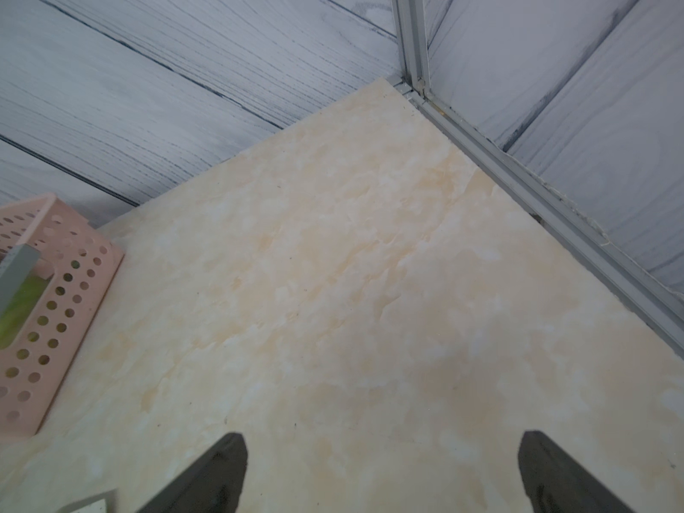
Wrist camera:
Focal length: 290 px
[request] what sideways move puts the gripper in line with the pink basket at <42, 311>? (in m) Answer in a sentence.
[reply] The left/right displacement of the pink basket at <42, 311> relative to the tool tip is 0.305 m left.
[request] Forward gap along the gripper's pointing direction between gripper tips and the pink basket at <42, 311>? (in m) Answer in a sentence.
[reply] The fingertips would draw level with the pink basket at <42, 311> after a forward move of 0.146 m.
